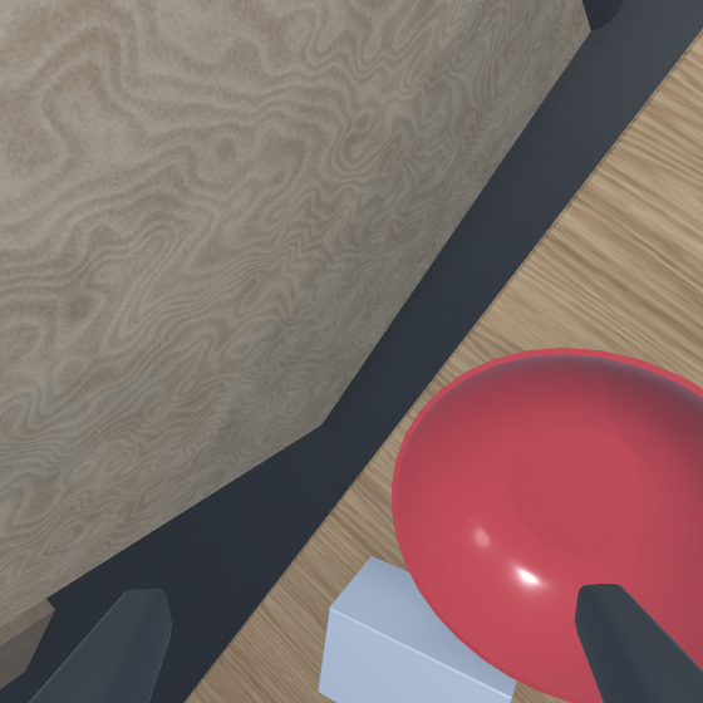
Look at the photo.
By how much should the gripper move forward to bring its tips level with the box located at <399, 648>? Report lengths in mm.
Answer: 153
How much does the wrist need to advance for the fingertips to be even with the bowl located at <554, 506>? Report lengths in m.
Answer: 0.182
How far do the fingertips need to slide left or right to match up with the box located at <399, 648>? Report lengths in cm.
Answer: right by 2.1
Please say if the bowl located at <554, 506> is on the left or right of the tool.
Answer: right
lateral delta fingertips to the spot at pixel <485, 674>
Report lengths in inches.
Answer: right by 2.5
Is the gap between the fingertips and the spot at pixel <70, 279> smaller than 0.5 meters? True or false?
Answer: true
